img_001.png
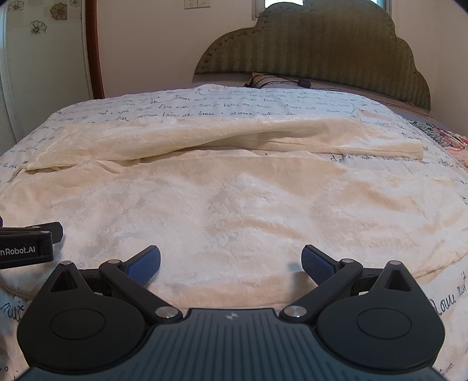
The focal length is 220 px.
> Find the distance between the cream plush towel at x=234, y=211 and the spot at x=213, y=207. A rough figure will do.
0.02 m
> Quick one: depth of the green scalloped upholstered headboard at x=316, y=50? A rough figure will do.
1.14 m
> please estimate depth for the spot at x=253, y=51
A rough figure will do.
1.18 m
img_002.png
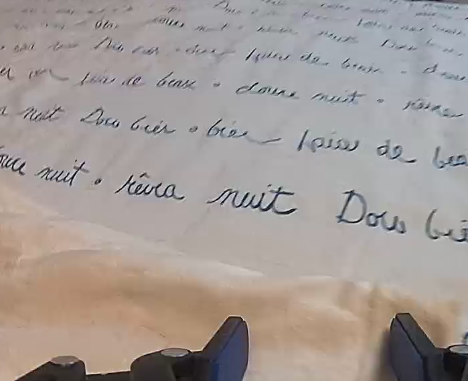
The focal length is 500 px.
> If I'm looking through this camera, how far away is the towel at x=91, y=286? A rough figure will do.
0.16 m
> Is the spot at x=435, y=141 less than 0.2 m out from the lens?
Nope
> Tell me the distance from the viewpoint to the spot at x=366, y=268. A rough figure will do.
0.22 m
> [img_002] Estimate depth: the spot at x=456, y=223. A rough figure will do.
0.23 m
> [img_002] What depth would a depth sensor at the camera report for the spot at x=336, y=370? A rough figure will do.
0.14 m
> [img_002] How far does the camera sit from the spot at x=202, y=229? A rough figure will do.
0.25 m
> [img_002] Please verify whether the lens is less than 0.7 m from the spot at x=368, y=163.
Yep
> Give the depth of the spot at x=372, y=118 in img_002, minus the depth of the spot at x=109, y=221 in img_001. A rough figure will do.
0.14 m
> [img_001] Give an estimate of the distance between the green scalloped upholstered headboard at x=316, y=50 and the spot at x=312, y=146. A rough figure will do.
1.29 m
